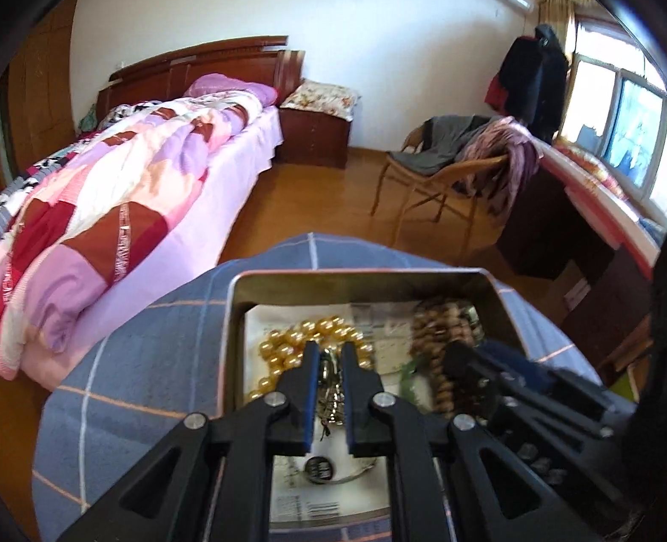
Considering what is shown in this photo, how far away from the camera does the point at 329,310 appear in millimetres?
199

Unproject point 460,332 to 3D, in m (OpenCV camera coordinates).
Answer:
(0.083, 0.039, 0.152)

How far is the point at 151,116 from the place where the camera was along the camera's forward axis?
2.968ft

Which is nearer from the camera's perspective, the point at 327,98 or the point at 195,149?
the point at 195,149

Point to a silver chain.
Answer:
[330, 394]

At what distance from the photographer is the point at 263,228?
127.9 cm

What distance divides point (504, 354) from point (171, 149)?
76.1cm

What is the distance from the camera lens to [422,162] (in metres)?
1.063

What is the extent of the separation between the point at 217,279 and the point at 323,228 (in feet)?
3.775

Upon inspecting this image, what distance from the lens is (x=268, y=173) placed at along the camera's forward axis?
5.621ft

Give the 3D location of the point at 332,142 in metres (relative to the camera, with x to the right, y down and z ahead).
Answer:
(-0.007, -0.932, 1.733)

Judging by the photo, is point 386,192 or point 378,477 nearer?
point 378,477

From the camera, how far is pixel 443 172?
85.6cm

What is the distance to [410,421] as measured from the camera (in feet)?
0.199

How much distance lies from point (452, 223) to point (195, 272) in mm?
1451

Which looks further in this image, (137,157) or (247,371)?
(137,157)

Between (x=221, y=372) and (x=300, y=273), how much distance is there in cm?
8.0

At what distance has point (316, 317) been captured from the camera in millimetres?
195
